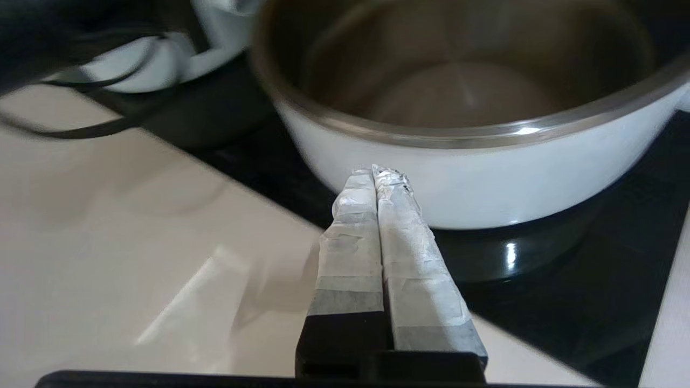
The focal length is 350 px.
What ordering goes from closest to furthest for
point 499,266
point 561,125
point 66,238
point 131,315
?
point 561,125
point 499,266
point 131,315
point 66,238

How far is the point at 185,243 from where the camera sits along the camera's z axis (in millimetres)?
314

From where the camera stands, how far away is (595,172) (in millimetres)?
205

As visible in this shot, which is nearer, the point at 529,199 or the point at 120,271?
the point at 529,199

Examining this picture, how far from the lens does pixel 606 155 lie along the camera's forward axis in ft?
0.63

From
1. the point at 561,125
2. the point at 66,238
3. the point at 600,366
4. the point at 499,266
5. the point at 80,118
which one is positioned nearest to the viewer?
the point at 561,125

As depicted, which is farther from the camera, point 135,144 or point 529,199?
point 135,144

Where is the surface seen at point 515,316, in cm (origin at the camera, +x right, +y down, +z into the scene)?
(10.9, 7.8, 21.9)

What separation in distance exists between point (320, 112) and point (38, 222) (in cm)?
38.1

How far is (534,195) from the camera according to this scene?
210 millimetres

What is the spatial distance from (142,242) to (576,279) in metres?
0.36

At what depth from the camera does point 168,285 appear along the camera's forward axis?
292mm

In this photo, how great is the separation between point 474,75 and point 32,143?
0.59 metres

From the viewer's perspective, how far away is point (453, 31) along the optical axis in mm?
360

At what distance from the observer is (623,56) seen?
10.95 inches

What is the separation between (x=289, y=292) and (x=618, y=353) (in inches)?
8.25

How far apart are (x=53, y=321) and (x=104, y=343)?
68mm

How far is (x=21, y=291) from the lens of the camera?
33.2 cm

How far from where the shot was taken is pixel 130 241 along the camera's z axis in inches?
13.12

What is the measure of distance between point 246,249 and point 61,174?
306 mm

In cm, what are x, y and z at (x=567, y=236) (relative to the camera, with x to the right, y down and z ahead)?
(15.6, 2.9, 24.0)

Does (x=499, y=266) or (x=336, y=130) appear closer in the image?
(x=336, y=130)

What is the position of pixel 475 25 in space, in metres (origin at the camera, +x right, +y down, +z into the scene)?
(0.133, -0.173, 0.351)
